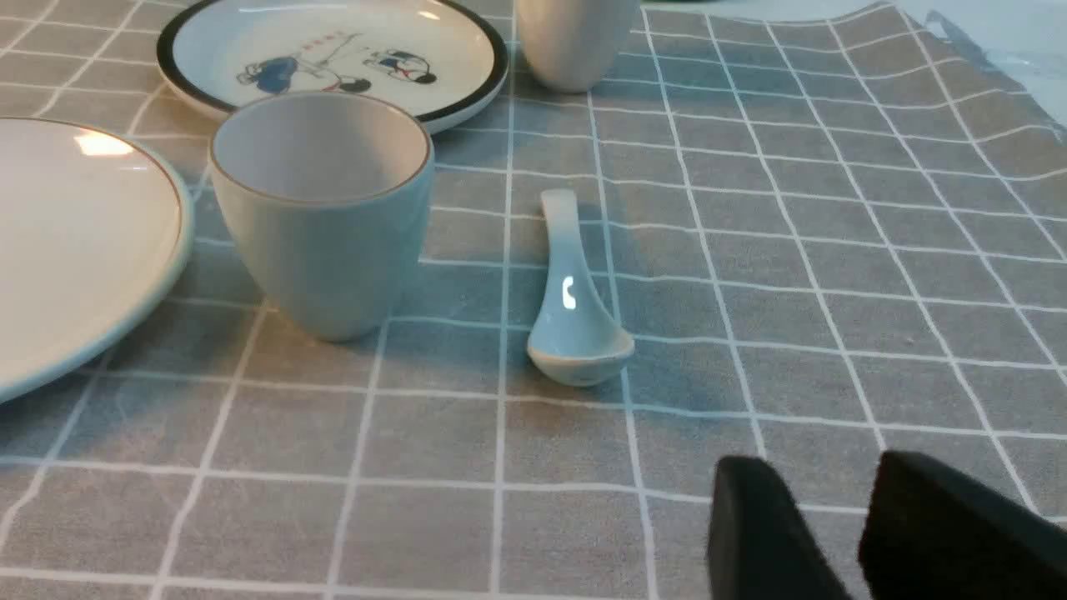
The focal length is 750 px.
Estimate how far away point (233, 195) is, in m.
0.241
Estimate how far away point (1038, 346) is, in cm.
34.6
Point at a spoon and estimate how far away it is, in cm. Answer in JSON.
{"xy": [571, 307], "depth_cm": 31.6}
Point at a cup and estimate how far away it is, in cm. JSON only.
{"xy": [320, 207], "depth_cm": 23.7}
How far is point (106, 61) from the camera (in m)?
0.431
